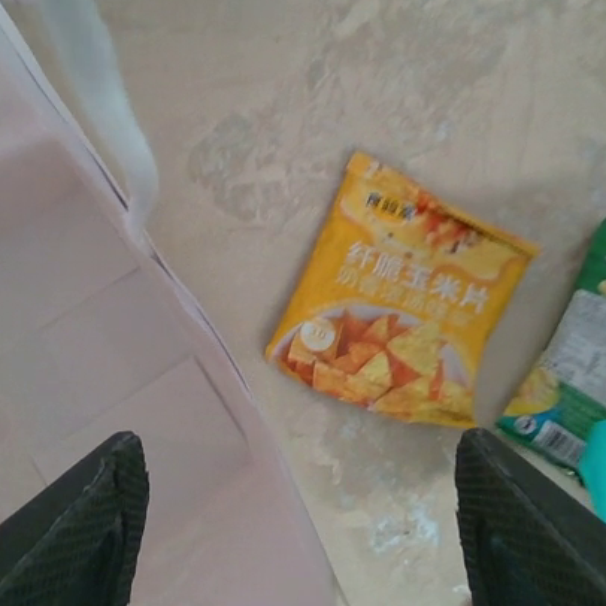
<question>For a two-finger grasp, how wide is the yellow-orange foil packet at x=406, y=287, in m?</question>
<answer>Best guess: 0.117 metres.</answer>
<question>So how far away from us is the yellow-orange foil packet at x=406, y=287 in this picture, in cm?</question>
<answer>Somewhere near 35.9 centimetres.</answer>
